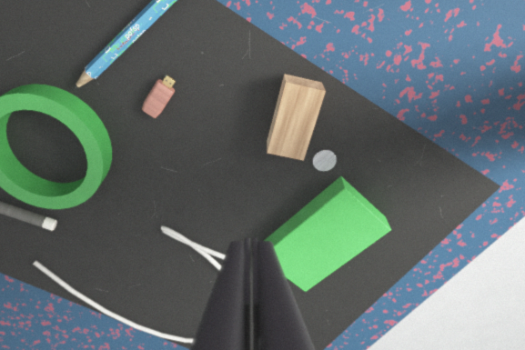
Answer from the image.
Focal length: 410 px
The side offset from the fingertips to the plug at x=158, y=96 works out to 7cm to the left.
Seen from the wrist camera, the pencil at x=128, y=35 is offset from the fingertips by 9cm to the left.
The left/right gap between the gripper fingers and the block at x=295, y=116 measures 3cm to the right.
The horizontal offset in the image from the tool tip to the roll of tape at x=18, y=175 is 20cm to the left.
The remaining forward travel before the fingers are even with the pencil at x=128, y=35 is 24cm.
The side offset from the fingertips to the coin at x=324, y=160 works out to 6cm to the right.
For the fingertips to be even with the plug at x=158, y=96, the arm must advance 25cm.
